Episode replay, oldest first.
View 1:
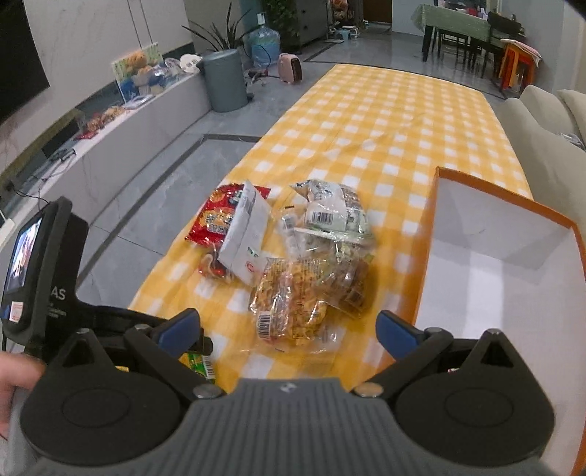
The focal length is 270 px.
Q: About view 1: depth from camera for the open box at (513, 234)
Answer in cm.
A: 26.4 centimetres
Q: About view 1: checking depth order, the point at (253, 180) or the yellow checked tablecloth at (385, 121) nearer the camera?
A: The point at (253, 180)
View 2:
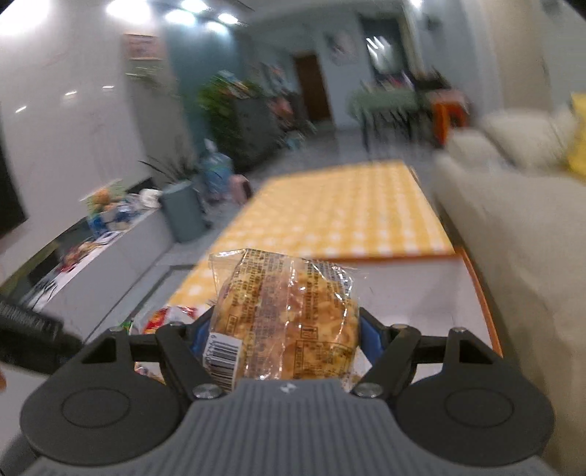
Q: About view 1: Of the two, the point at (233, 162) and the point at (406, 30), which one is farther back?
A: The point at (406, 30)
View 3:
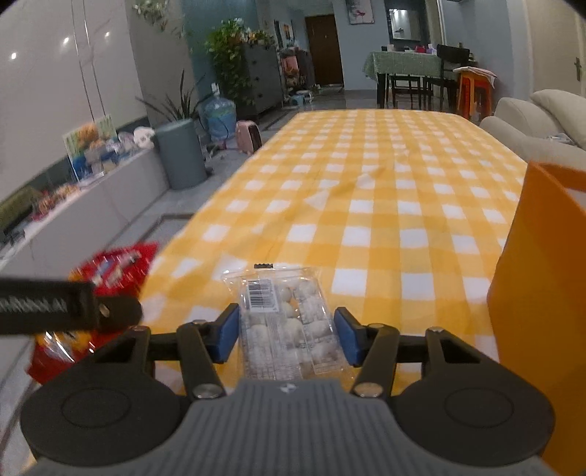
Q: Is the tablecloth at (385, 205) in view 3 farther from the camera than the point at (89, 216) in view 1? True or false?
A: False
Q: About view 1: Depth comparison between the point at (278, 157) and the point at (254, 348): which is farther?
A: The point at (278, 157)
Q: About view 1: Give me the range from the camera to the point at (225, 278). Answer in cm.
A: 31.3 centimetres
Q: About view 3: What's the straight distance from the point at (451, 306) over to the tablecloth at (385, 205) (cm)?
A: 15.8 centimetres
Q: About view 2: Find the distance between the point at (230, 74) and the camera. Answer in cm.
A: 302.5 centimetres
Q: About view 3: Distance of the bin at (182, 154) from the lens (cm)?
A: 143.1 centimetres
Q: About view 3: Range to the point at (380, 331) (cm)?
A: 8.9 centimetres
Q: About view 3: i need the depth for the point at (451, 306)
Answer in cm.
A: 17.6 centimetres
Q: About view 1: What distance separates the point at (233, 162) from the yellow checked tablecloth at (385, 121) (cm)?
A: 81.7 centimetres
